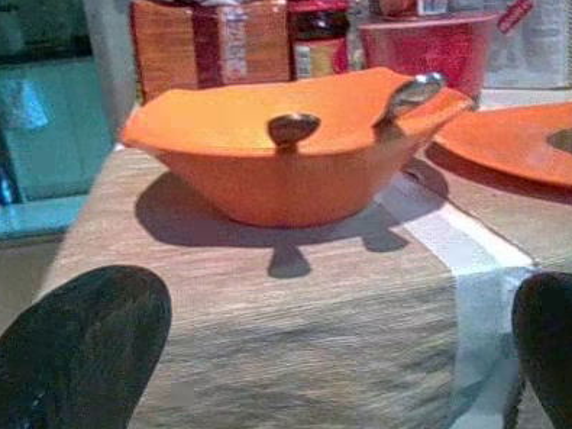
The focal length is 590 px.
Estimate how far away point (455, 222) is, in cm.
29.7
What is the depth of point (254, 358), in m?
0.243
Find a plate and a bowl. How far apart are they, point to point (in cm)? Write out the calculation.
Plate: pixel (533, 142), depth ≈ 39.0 cm
Bowl: pixel (449, 47), depth ≈ 49.9 cm
Difference across the image ≈ 10.3 cm
Depth difference = 49.9 − 39.0 = 10.9 cm
Distance = √(difference across the image² + depth difference²) = √(10.3² + 10.9²) = 15.0 cm
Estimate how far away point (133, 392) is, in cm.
9.2
